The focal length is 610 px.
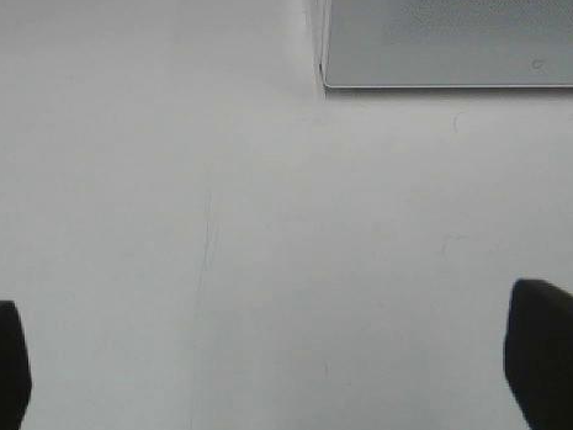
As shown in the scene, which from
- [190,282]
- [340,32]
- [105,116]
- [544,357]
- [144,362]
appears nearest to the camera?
[544,357]

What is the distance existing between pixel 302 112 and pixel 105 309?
0.769ft

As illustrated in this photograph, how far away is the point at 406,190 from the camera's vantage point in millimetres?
471

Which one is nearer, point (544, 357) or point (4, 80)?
point (544, 357)

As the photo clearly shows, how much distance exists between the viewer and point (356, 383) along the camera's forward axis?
0.379 m

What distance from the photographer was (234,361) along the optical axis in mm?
387

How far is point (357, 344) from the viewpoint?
0.394 metres

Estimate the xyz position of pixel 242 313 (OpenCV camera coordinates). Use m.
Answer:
(-0.030, 0.065, 0.408)

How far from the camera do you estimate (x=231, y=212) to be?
0.459 meters

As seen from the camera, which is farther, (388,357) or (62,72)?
(62,72)

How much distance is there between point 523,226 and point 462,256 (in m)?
0.054

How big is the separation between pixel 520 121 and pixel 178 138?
28.8 centimetres

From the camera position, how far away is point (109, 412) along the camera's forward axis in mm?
368

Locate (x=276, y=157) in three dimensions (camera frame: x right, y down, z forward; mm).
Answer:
(-8, -47, 494)

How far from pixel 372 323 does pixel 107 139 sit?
0.877 ft

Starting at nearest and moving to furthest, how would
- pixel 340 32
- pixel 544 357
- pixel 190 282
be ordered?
pixel 544 357
pixel 190 282
pixel 340 32

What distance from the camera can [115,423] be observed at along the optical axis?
0.365 m

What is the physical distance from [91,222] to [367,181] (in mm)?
213

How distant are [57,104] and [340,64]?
0.829ft

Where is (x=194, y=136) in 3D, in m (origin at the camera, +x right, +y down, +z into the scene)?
(-0.078, -0.067, 0.510)

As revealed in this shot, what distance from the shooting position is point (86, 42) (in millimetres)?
589

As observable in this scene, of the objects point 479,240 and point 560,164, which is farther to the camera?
point 560,164

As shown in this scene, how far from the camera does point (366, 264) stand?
16.97 inches
